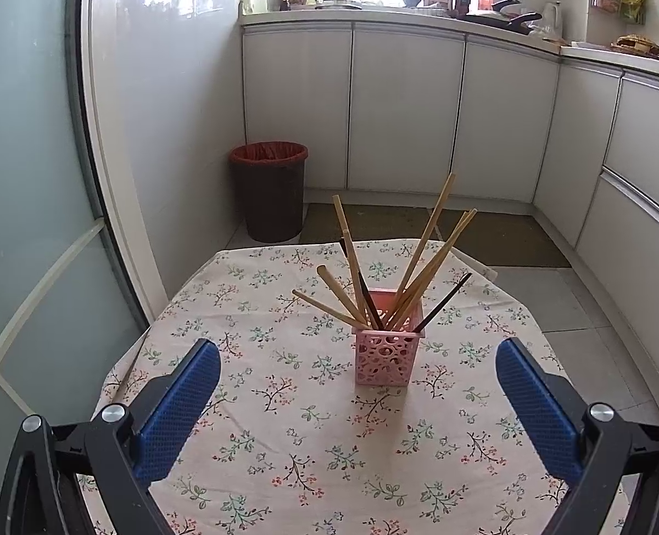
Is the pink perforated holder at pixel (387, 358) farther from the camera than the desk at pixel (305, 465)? yes
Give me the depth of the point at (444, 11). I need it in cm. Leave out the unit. 115.2
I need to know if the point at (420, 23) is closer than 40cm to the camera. no
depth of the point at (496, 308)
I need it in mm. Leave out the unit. 505
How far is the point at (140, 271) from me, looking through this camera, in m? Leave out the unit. 0.468
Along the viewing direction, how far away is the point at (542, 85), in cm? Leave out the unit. 95.0
